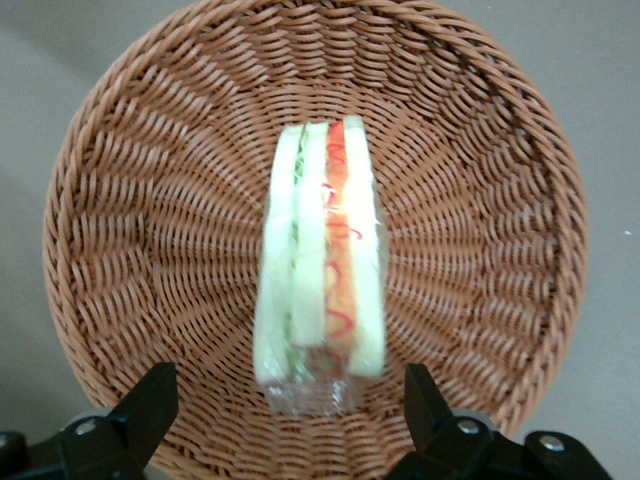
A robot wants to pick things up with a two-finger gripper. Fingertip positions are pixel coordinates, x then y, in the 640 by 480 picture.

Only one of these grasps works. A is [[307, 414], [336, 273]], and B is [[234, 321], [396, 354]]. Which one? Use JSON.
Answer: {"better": "B", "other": "slips"}

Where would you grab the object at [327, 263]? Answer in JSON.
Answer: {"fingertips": [[242, 301], [399, 276]]}

